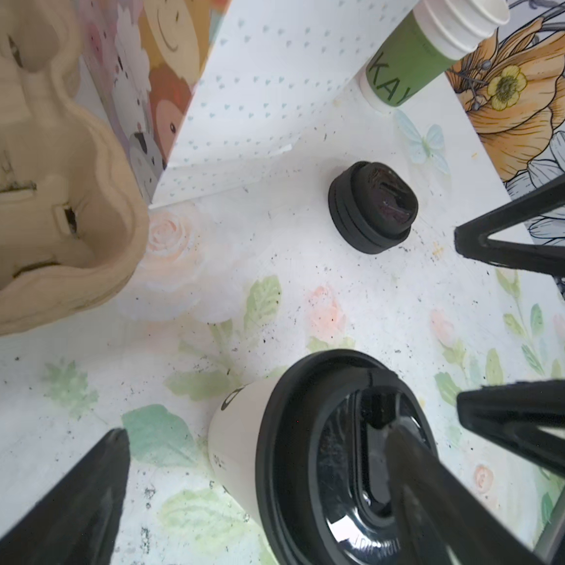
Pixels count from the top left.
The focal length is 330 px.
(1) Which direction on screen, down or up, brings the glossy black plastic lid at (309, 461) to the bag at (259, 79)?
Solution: up
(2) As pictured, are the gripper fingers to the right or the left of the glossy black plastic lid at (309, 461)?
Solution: left
